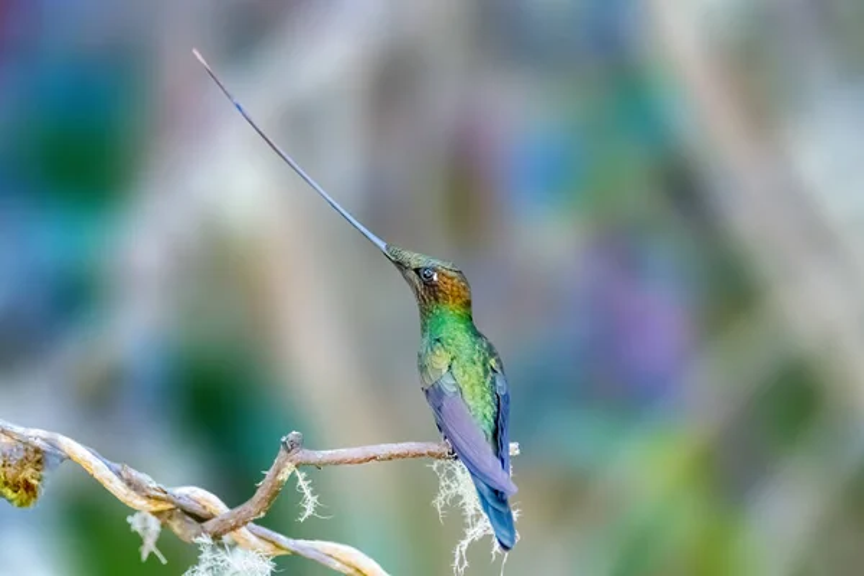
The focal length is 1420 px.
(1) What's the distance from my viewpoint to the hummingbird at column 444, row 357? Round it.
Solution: 0.47 m
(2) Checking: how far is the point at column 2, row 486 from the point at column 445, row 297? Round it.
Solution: 0.16 m
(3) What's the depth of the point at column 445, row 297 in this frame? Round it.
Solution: 0.48 m
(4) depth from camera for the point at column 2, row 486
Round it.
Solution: 0.45 m
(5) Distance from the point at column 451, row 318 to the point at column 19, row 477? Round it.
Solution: 0.15 m
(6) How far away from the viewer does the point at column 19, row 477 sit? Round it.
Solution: 0.46 m
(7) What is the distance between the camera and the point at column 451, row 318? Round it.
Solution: 0.48 m
